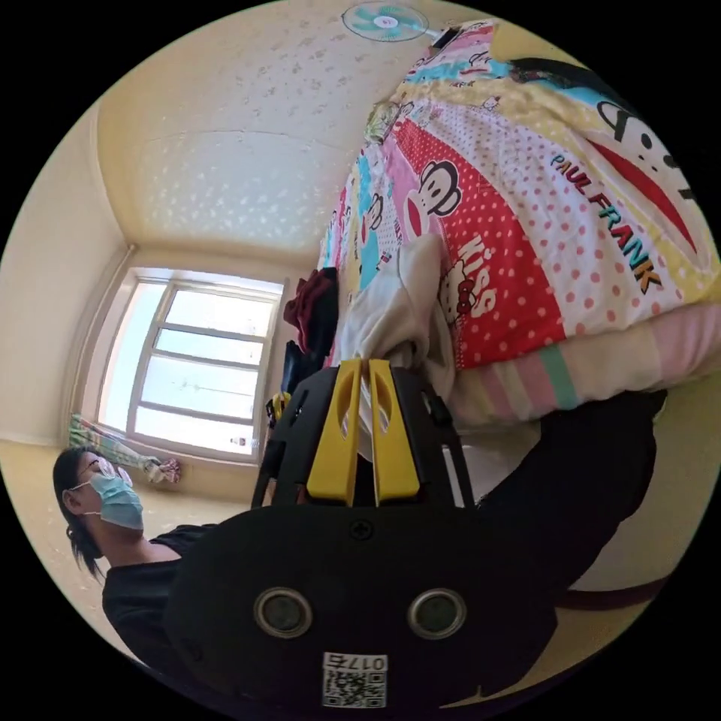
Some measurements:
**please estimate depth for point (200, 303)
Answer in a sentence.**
It's about 1.70 metres away.

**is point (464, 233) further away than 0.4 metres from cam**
no

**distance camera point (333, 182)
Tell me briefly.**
1.13 metres or so.

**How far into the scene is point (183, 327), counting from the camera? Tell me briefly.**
Depth: 1.58 metres.

